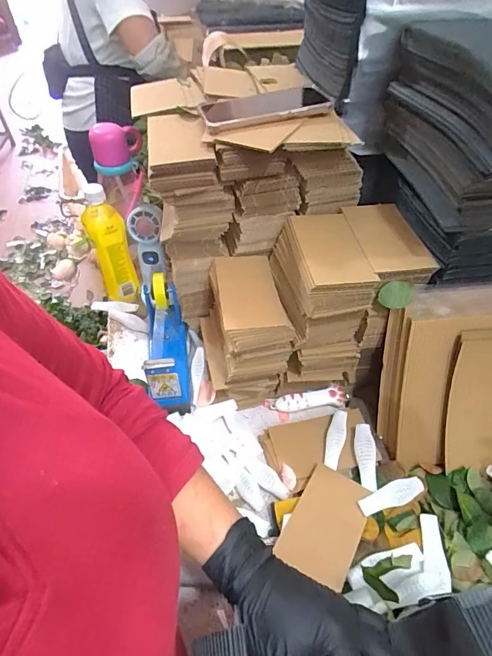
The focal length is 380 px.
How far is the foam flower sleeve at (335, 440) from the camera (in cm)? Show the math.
Edge pixels: (343, 410), (328, 467)
Real span ≈ 8.3 cm
Span in the image = √((343 - 328)² + (467 - 410)²) = 59 px
Distance = focal length × real span / span in the image = 380 × 8.3 / 59 = 53.5 cm
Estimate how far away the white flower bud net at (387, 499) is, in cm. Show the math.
Edge pixels: (358, 506), (423, 485)
Real span ≈ 8.5 cm
Span in the image = √((423 - 358)² + (506 - 485)²) = 68 px
Distance = focal length × real span / span in the image = 380 × 8.5 / 68 = 47.5 cm
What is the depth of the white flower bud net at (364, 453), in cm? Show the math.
Edge pixels: (362, 423), (369, 490)
Real span ≈ 9.1 cm
Span in the image = √((369 - 362)² + (490 - 423)²) = 67 px
Distance = focal length × real span / span in the image = 380 × 9.1 / 67 = 51.6 cm
